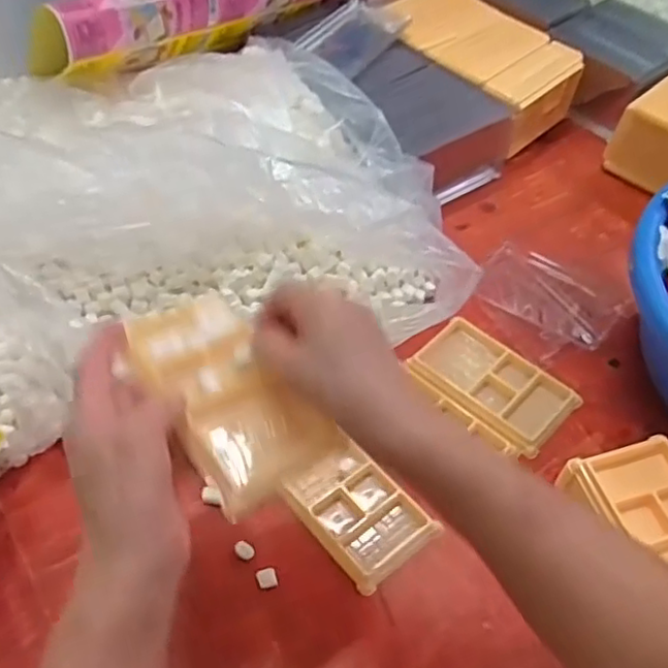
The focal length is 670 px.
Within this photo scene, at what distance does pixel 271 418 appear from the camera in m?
0.387

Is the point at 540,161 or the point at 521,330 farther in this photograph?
the point at 540,161

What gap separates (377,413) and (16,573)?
32.2 centimetres

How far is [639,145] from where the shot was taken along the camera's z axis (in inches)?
28.78

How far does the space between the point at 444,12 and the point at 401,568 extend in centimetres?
67.6

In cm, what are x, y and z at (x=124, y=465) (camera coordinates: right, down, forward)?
(-9.7, 6.1, 30.5)

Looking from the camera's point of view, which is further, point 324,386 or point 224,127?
point 224,127

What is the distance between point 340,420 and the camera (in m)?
0.347

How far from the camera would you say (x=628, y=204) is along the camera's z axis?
2.467ft

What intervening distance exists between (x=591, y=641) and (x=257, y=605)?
23.8cm

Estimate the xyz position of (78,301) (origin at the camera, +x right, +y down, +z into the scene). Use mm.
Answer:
(-221, -27, 584)

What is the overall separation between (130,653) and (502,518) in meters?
0.186

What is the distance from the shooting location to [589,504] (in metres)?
0.479

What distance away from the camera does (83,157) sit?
1.826ft

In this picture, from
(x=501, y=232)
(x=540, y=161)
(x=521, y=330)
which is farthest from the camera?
(x=540, y=161)

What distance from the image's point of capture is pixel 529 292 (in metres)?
0.675

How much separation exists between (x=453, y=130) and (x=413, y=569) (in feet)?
1.636

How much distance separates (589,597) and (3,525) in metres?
0.423

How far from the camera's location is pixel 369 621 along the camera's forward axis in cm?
46.0

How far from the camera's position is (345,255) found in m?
0.643

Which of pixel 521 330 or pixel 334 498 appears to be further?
pixel 521 330

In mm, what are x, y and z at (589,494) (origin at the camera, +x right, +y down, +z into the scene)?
(185, 116, 478)

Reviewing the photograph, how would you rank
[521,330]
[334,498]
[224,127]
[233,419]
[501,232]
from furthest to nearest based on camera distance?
[501,232], [521,330], [224,127], [334,498], [233,419]
